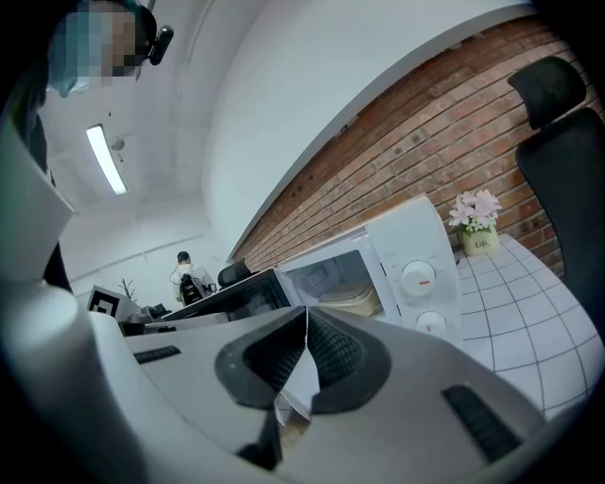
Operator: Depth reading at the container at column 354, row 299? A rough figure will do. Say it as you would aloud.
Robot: Thirty-one centimetres.
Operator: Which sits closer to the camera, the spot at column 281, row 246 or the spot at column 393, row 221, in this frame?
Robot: The spot at column 393, row 221.
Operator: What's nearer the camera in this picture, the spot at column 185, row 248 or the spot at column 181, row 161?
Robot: The spot at column 181, row 161.
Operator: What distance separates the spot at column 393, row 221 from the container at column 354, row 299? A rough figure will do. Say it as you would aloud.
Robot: Twenty-three centimetres.
